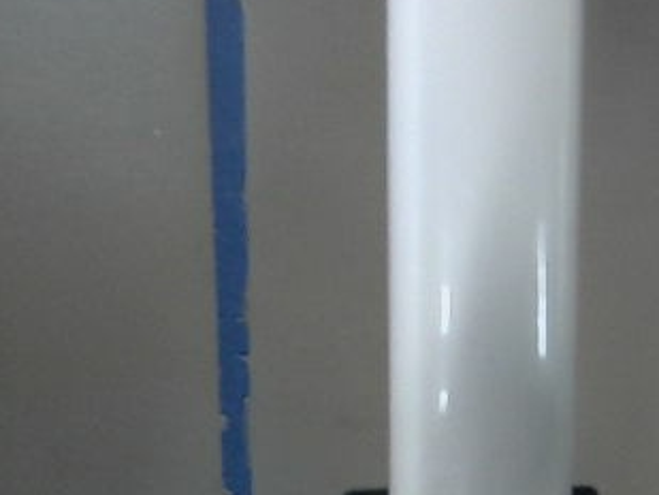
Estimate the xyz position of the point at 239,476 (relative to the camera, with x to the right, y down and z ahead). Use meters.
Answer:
(-0.030, 0.077, 0.340)

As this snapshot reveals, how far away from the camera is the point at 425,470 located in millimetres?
130

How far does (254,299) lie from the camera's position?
30.0cm

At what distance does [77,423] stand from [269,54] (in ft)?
0.476

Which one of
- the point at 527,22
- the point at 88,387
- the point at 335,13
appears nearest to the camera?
the point at 527,22

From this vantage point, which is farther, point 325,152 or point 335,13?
point 325,152

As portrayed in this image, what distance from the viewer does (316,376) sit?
31.5cm

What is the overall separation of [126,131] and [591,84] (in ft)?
0.414

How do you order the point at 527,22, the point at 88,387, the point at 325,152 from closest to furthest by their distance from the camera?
the point at 527,22
the point at 325,152
the point at 88,387

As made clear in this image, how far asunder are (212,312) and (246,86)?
0.076m

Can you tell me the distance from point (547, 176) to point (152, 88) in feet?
0.542

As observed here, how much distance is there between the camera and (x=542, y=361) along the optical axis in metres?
0.126

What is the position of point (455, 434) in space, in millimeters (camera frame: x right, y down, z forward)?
(16, 24, 128)

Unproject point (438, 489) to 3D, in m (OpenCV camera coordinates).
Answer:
(0.014, 0.032, 0.130)

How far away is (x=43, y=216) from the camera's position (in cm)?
28.7

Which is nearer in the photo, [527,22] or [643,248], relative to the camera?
[527,22]

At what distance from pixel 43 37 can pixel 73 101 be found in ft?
0.062

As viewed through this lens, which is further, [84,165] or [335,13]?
[84,165]

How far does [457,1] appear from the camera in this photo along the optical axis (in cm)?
11.3

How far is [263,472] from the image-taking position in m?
0.339

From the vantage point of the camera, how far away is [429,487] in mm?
131

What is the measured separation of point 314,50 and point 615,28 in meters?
0.079

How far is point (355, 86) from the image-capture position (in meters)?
0.261
